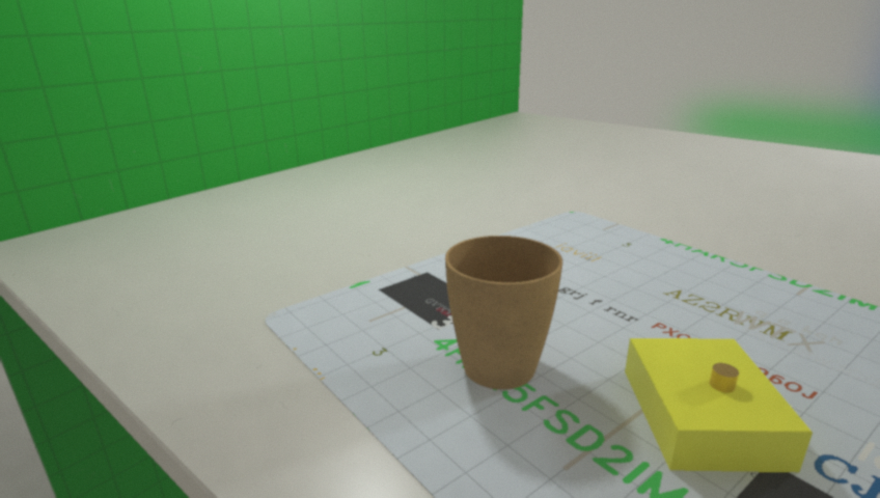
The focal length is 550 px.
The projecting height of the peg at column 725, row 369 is 12 mm.
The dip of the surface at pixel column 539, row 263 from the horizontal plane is 85 deg.
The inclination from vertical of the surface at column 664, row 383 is 90 deg.
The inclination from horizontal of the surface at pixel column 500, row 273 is 83 deg.
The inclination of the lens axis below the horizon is 24 deg.
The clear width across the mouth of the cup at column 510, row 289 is 79 mm.
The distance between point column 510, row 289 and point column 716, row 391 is 146 mm.
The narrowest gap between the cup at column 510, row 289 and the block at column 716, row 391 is 60 mm.
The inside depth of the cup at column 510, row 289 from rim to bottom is 88 mm.
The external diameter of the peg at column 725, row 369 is 15 mm.
